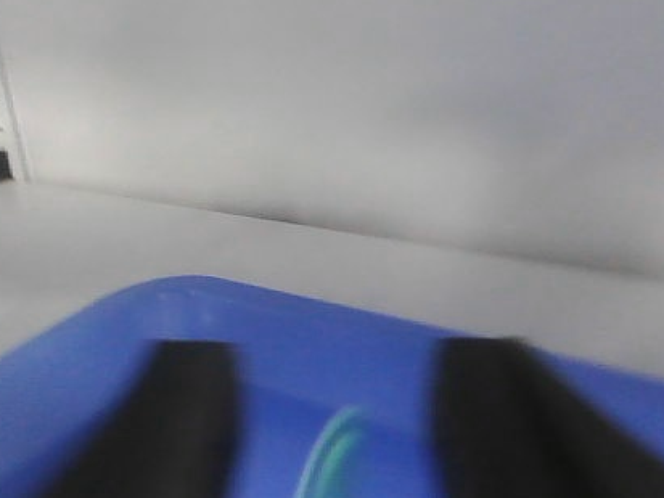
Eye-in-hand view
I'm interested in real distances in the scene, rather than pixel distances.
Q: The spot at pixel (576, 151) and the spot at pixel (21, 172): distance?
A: The spot at pixel (576, 151) and the spot at pixel (21, 172) sit about 42.5 centimetres from each other.
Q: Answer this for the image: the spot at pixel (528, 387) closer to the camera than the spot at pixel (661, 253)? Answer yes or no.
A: Yes
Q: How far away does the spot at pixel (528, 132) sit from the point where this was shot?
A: The camera's distance to the spot at pixel (528, 132) comes out to 39.5 centimetres.
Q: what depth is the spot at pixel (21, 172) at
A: The camera sees the spot at pixel (21, 172) at a depth of 61.4 centimetres.
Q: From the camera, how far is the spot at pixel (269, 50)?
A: Along the camera's viewing axis, the spot at pixel (269, 50) is 45.6 centimetres out.
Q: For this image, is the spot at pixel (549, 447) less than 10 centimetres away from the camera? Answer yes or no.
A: Yes
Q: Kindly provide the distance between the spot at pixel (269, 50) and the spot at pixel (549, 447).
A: The 3D distance between the spot at pixel (269, 50) and the spot at pixel (549, 447) comes to 40.1 centimetres.
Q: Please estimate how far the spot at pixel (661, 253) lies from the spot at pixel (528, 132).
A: The segment joining the spot at pixel (661, 253) and the spot at pixel (528, 132) has a length of 8.6 centimetres.
